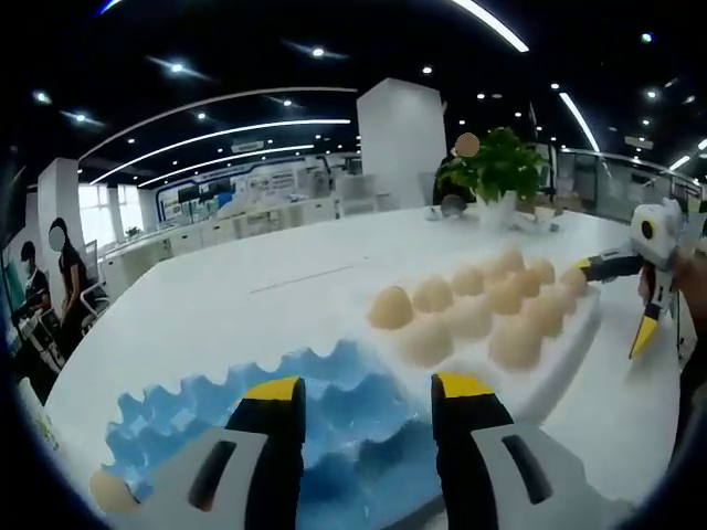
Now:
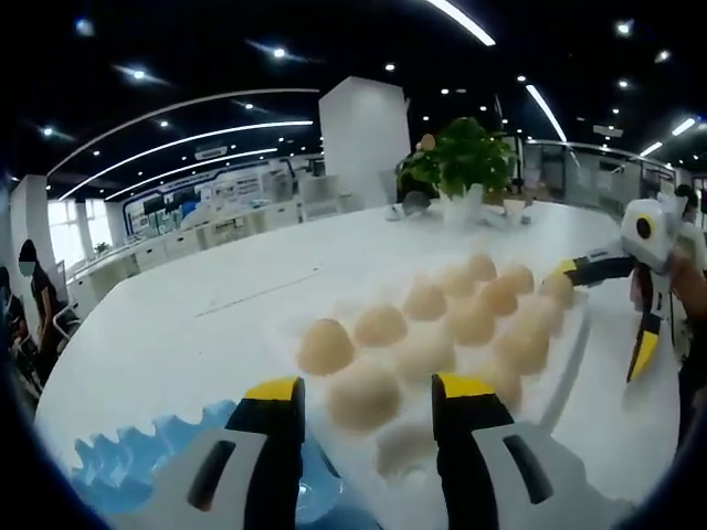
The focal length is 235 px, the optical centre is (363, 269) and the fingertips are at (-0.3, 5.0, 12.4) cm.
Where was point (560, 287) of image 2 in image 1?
[576, 280]
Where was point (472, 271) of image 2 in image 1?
[506, 262]
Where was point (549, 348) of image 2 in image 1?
[563, 322]
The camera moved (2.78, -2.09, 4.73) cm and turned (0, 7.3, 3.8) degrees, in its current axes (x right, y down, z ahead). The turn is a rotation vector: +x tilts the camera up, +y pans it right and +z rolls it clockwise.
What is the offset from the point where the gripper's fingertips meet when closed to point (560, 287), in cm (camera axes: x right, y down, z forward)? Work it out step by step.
Same point in image 1: (576, 280)
Lens distortion: too large to triangulate
Estimated depth ≈ 17.1 cm
Right of the camera ≈ 19.6 cm
Down from the camera ≈ 1.8 cm
From the fingertips = (right, down, depth) − fingertips = (19.6, 1.8, 17.1) − (-0.3, 5.0, 12.4) = (19.9, -3.2, 4.7) cm
Between the fingers? no
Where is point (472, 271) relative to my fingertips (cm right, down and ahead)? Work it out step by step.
Same point in image 1: (506, 262)
Lens distortion: too large to triangulate
Estimated depth ≈ 25.2 cm
Right of the camera ≈ 12.7 cm
Down from the camera ≈ 0.2 cm
From the fingertips = (right, down, depth) − fingertips = (12.7, 0.2, 25.2) − (-0.3, 5.0, 12.4) = (13.0, -4.8, 12.8) cm
Between the fingers? no
